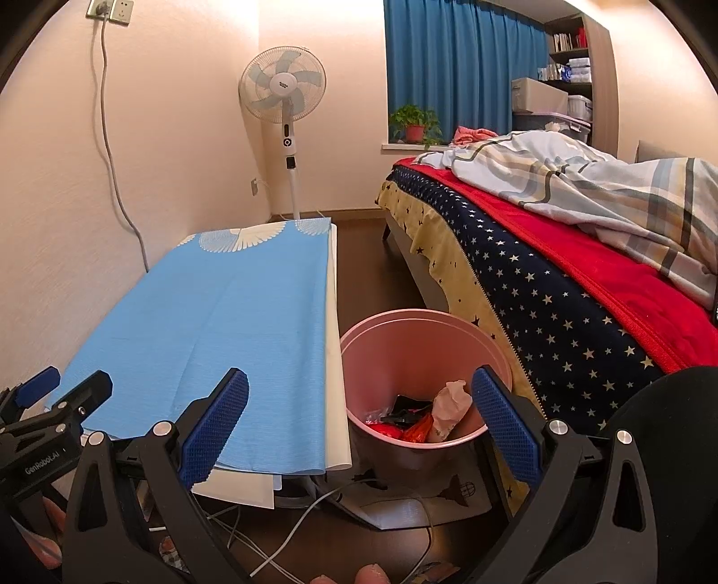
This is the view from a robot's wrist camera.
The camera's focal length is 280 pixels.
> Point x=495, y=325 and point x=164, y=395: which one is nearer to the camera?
point x=164, y=395
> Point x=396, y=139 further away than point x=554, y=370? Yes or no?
Yes
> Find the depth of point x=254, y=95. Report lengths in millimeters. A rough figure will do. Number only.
1031
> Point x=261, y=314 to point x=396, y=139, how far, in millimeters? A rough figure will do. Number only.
1776
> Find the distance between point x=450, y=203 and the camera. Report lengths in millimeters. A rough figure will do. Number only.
527
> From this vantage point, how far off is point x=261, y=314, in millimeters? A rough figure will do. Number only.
396
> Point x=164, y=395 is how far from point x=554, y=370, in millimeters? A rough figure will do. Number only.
450
